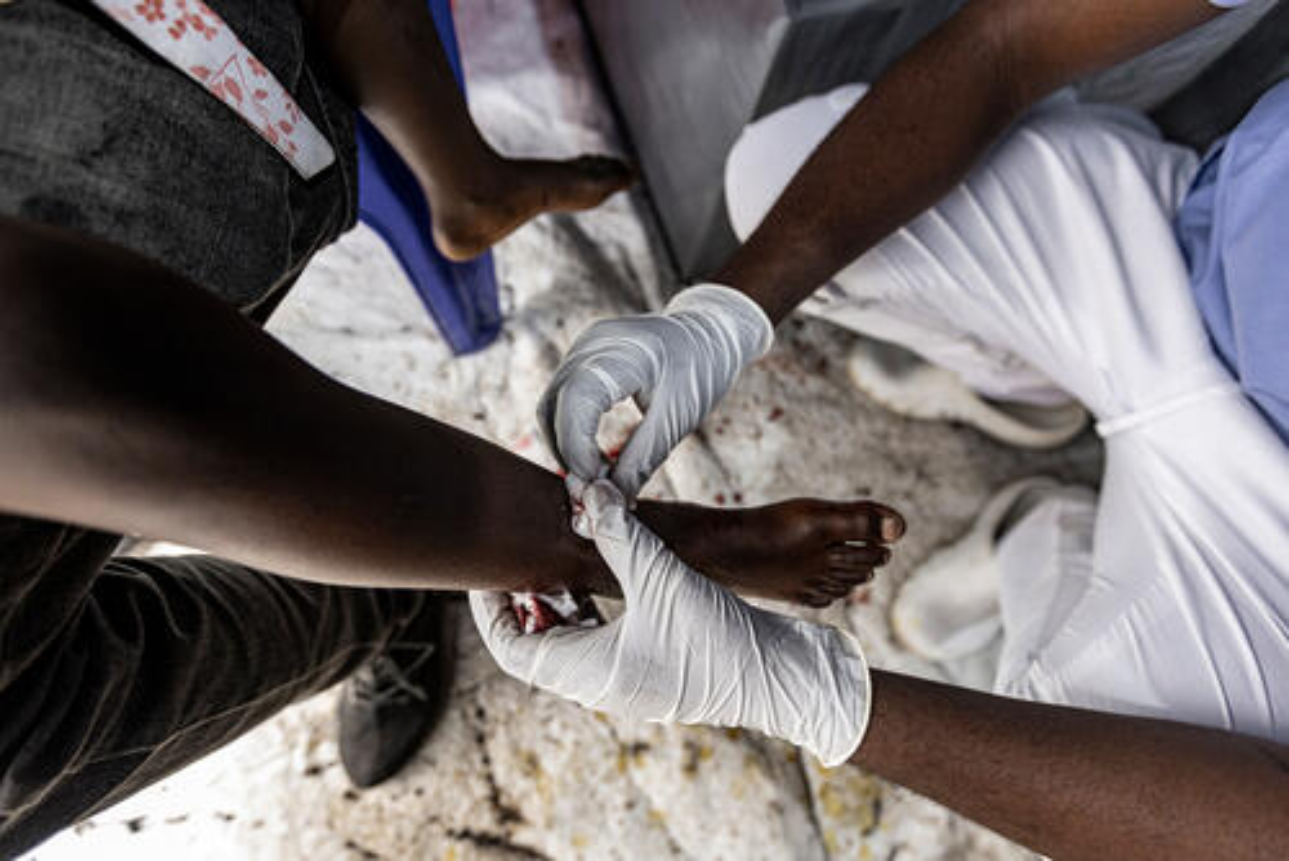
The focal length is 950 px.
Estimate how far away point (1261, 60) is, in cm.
62.0
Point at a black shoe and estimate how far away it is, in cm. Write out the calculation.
Position in the image: (398, 697)
Endpoints: (354, 784), (447, 596)
Size in the image = √((447 − 354)² + (784 − 596)²) = 210 px
Real size ≈ 15.6 cm
Depth = focal length × real size ÷ size in the image = 950 × 15.6 ÷ 210 = 70.6 cm
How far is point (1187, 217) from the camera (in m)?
0.597
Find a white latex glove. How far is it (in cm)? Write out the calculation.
Position in the image: (687, 648)
Endpoints: (470, 596), (867, 705)
Size in the image = √((867 − 470)² + (705 − 596)²) = 412 px
Real size ≈ 20.8 cm
Depth = focal length × real size ÷ size in the image = 950 × 20.8 ÷ 412 = 48.0 cm
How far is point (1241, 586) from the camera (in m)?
0.533
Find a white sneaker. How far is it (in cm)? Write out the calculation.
Position in the image: (957, 398)
Endpoints: (846, 364), (1073, 436)
Size in the image = √((1073 − 846)² + (436 − 364)²) = 238 px
Real size ≈ 21.1 cm
Depth = focal length × real size ÷ size in the image = 950 × 21.1 ÷ 238 = 84.2 cm
